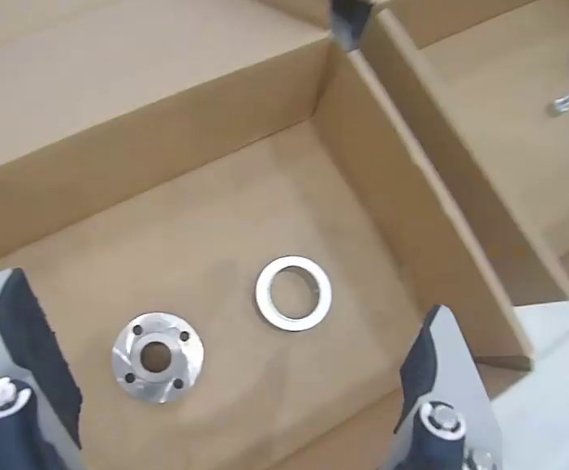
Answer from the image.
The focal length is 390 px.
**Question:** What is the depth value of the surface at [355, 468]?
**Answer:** Roughly 0.200 m.

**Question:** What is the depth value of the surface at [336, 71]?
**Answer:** Roughly 0.265 m.

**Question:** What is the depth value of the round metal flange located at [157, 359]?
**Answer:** Roughly 0.228 m.

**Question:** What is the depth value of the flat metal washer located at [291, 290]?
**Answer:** Roughly 0.264 m.

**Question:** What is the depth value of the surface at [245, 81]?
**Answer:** Roughly 0.243 m.

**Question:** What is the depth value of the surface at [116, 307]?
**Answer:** Roughly 0.234 m.

